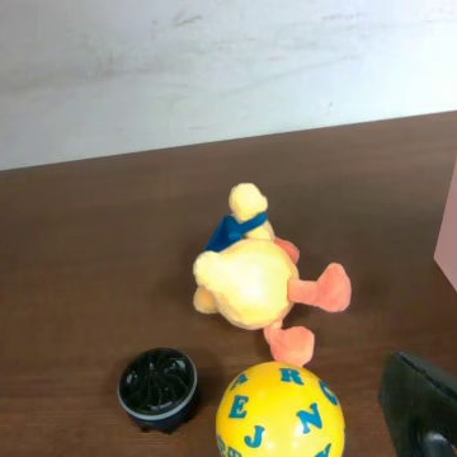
<question>Taking rightward in the camera view as positive, is the sideways position of the yellow lettered ball minus that of the gripper negative or positive?</question>
<answer>Positive</answer>
<question>A gripper heading camera-left to come level with the yellow plush duck halts here. Which error is this, stopped short or overshot?</question>
<answer>Overshot</answer>
